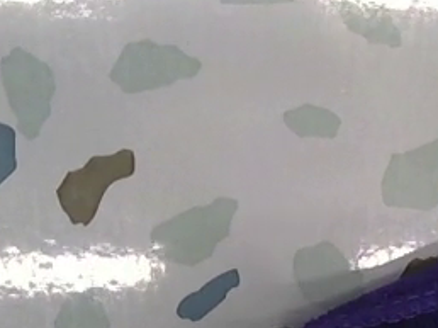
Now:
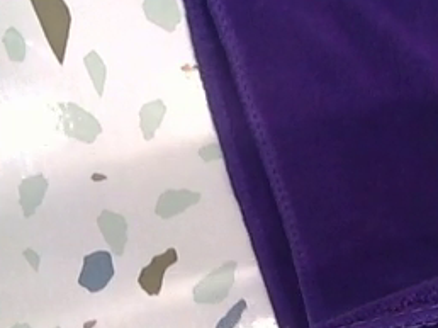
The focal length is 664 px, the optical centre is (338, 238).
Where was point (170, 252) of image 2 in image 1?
[125, 156]
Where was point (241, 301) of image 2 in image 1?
[233, 273]
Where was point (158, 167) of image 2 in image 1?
out of view
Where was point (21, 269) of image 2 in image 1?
out of view
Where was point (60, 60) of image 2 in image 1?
out of view
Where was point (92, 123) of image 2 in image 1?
out of view
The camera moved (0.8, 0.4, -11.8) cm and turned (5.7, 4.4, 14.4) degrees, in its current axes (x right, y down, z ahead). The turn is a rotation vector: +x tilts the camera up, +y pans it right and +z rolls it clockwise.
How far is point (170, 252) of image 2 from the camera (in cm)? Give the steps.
In image 1: (125, 156)
Lens distortion: small
Corrected for the turn = (125, 156) rotated by (-5.7, -4.4, -14.4) degrees = (63, 284)
Parallax in x = 63 - 170 = -107 px
Pixels from centre = 63 - 338 = -275 px
Depth = (focal length * move right - pixels from centre * move ahead) / parallax = (664 * 0.8 - (-275) * (-11.8)) / (-107) = (531.2 - 3245) / (-107) = -2713.8 / (-107) = 25.4 cm
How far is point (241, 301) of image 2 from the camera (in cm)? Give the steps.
In image 1: (233, 273)
Lens distortion: small
Corrected for the turn = (233, 273) rotated by (-5.7, -4.4, -14.4) degrees = (200, 372)
Parallax in y = 372 - 301 = 71 px
Pixels from centre = 372 - 238 = 134 px
Depth = (focal length * move down - pixels from centre * move ahead) / parallax = (664 * 0.4 - 134 * (-11.8)) / 71 = (265.6 - (-1581.2)) / 71 = 1846.8 / 71 = 26.0 cm
